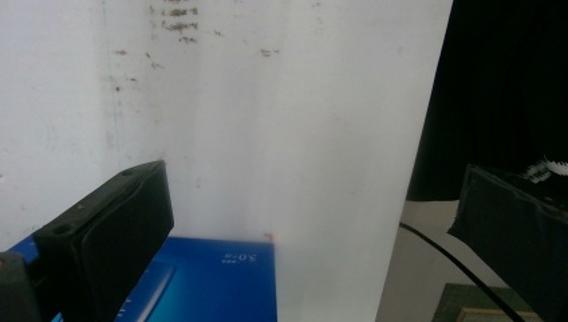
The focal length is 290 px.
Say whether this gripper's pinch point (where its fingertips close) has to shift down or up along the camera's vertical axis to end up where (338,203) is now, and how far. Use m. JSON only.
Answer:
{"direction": "down", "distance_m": 0.038}

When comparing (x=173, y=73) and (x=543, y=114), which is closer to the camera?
(x=173, y=73)

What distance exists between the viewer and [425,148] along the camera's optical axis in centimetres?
42.7

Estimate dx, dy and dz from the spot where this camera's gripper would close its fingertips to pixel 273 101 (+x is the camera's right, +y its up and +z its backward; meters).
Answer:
(-0.019, 0.064, -0.160)

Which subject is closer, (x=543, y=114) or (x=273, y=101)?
(x=273, y=101)

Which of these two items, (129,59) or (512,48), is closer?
(129,59)

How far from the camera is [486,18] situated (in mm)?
354

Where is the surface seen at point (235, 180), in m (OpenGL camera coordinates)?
(-0.050, -0.019, -0.296)

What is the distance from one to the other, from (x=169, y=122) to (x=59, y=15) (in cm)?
12.0

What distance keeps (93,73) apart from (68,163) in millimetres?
92

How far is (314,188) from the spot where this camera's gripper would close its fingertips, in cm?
19.4

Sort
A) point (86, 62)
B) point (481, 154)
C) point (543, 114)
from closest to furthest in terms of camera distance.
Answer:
1. point (86, 62)
2. point (543, 114)
3. point (481, 154)

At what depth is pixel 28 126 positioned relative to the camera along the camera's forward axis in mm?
265

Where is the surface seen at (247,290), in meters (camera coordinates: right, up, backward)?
(-0.032, -0.112, -0.252)

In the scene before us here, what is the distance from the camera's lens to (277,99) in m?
0.27

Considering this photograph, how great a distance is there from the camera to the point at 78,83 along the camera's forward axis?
256 millimetres

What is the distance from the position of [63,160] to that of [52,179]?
0.02 meters

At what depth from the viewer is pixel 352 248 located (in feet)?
1.09

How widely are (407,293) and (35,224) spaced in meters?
1.38

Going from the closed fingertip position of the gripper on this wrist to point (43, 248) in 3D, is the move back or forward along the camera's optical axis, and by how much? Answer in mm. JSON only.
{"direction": "back", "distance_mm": 59}

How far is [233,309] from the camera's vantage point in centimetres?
23.2

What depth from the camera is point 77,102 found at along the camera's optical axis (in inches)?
10.29

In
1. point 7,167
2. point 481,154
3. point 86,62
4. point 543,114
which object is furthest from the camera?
point 481,154

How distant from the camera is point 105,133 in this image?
10.71 inches

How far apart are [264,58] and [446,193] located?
365 mm

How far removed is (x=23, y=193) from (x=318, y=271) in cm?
31.8

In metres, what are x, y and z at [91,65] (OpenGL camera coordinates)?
(-0.168, 0.084, -0.252)
